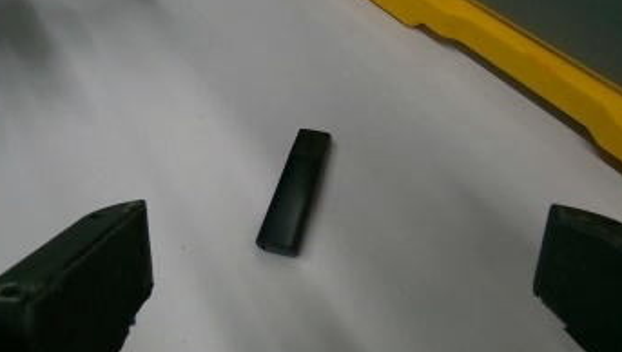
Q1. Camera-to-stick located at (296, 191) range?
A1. Roughly 16.9 cm.

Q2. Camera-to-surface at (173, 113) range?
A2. Roughly 21.3 cm.

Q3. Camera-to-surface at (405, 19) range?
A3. Roughly 23.4 cm.

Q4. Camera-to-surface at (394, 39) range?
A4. Roughly 23.2 cm.

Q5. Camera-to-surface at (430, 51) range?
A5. Roughly 22.4 cm.

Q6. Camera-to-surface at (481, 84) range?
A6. Roughly 20.8 cm.

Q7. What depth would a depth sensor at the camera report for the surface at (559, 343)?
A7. Roughly 13.9 cm.

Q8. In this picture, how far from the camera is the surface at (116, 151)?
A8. Roughly 20.1 cm.

